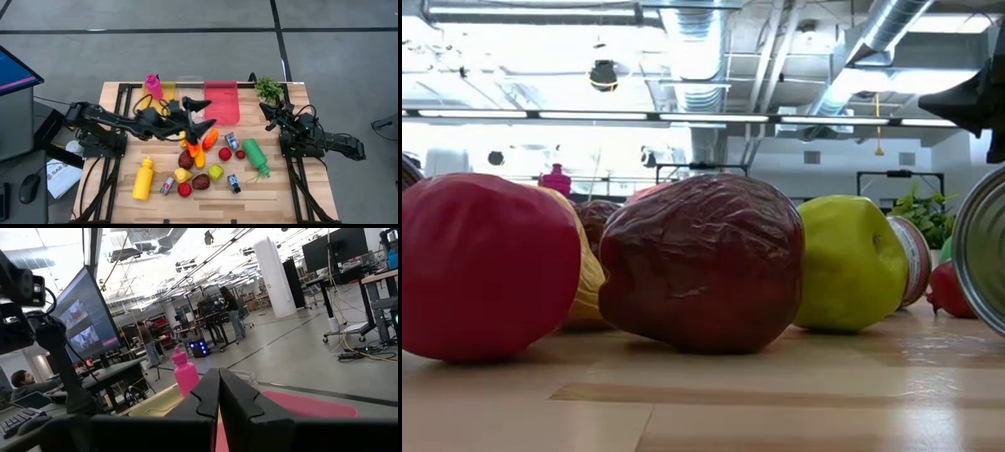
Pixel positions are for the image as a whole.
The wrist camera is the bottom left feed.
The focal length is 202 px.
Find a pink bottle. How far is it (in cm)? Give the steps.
Pixel: (185, 372)
Edge pixels: (174, 375), (195, 367)
Apparent size = √((195 − 174)² + (375 − 367)²) = 22 px
True size ≈ 7.2 cm
Distance from the camera = focal length × true size ÷ apparent size = 202 × 7.2 ÷ 22 = 66.1 cm
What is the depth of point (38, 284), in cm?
32.9
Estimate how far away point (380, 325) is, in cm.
245.2
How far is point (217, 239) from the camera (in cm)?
575.1
